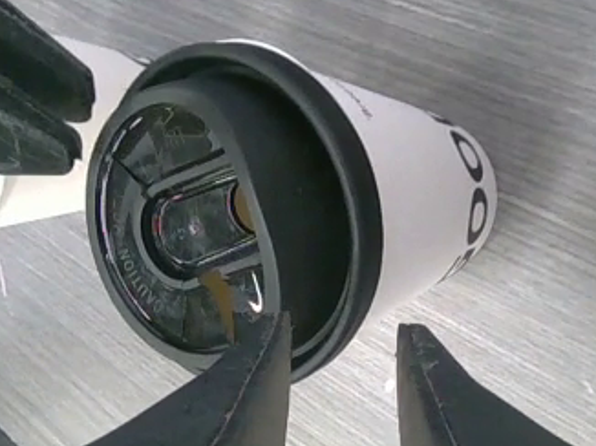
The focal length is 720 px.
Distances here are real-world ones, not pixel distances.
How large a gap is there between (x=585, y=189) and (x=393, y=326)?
0.310 ft

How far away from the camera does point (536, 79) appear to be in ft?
0.798

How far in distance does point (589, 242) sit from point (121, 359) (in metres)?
0.260

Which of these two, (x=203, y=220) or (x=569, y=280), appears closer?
(x=203, y=220)

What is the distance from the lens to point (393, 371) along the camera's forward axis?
0.949 ft

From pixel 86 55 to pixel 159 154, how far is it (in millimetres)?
144

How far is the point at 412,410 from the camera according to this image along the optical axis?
0.347 feet

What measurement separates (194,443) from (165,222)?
10.5 cm

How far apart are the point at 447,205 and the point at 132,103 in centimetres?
9.0

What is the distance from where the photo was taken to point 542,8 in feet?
0.788

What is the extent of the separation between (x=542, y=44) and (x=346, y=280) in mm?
129

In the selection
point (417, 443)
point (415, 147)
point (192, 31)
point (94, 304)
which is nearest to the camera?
point (417, 443)

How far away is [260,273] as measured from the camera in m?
0.164

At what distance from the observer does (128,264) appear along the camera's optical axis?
191 millimetres

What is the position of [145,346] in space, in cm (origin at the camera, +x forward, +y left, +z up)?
(38.2, 8.0, -6.5)

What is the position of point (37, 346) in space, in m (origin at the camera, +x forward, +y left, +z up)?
(0.443, 0.157, -0.075)

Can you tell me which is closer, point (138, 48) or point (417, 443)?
point (417, 443)

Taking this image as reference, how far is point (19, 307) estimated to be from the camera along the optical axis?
1.480ft

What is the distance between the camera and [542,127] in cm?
24.4

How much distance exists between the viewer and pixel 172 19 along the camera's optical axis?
347 millimetres

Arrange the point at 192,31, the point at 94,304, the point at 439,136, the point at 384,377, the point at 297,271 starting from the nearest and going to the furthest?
the point at 297,271 < the point at 439,136 < the point at 384,377 < the point at 192,31 < the point at 94,304

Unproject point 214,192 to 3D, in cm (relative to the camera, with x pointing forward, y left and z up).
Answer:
(17.1, 1.9, 0.7)

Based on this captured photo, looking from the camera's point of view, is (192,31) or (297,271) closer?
(297,271)
